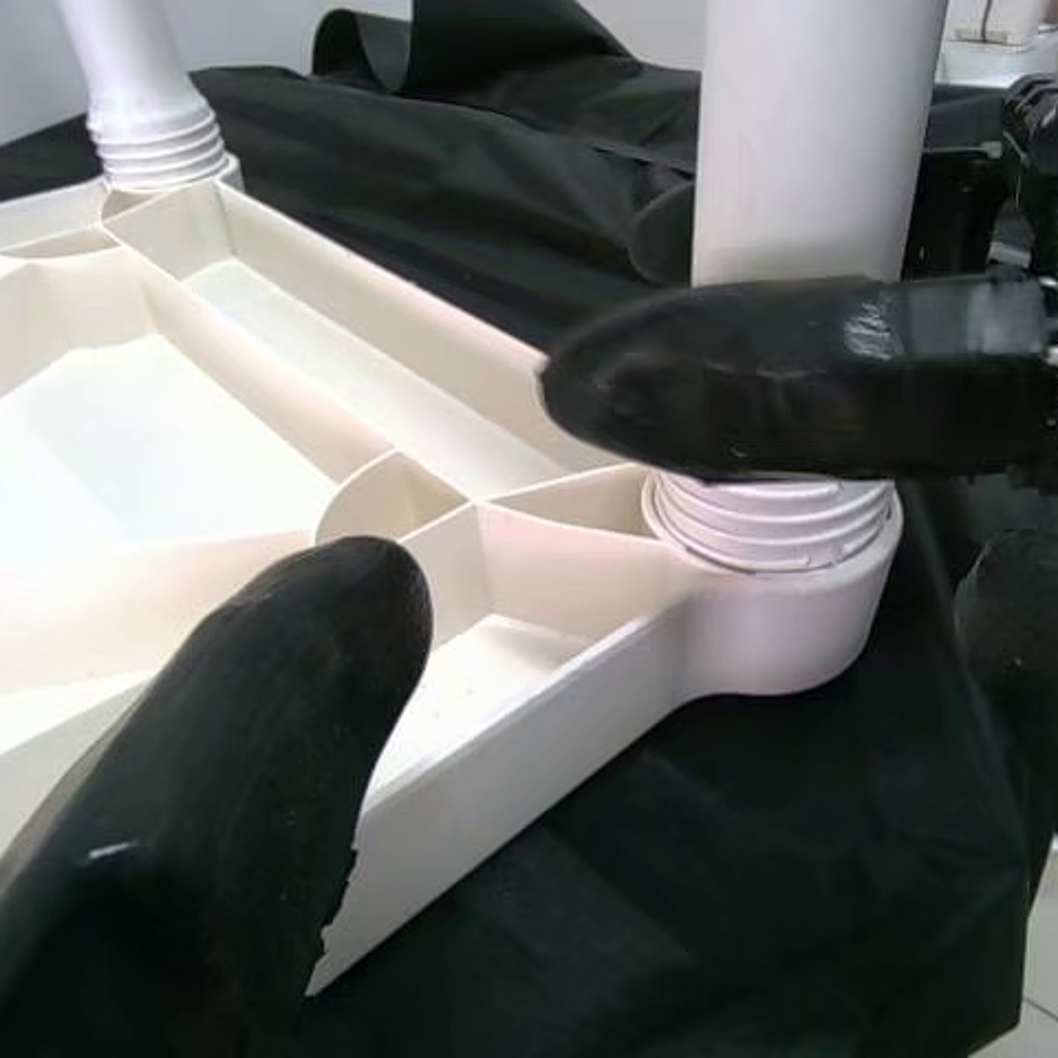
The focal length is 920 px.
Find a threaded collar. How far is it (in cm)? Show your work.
Pixel: (774, 514)
Opposite edges: (643, 520), (877, 529)
Apparent size = sqrt((877 - 643)**2 + (529 - 520)**2) = 234 px
Actual size ~ 4.4 cm
Distance from the camera = focal length * actual size / apparent size = 920 * 4.4 / 234 = 17.3 cm
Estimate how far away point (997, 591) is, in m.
0.091
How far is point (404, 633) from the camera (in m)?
0.090
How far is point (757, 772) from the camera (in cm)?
17.3
